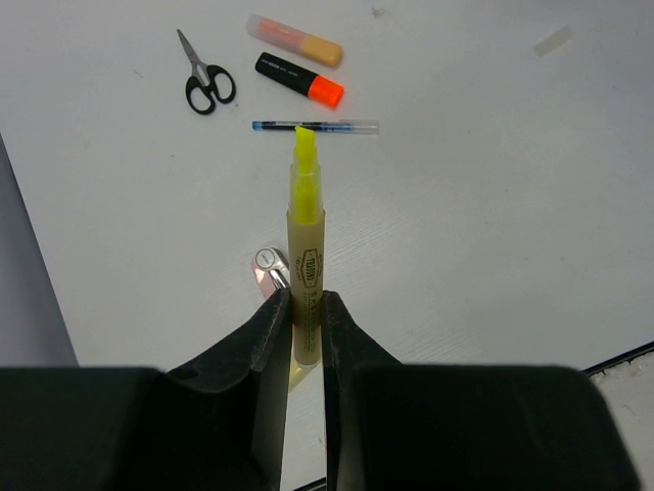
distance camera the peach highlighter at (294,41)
44.4 cm
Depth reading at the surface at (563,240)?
40.4 cm
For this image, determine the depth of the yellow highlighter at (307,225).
11.1 cm
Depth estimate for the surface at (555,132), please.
41.4 cm
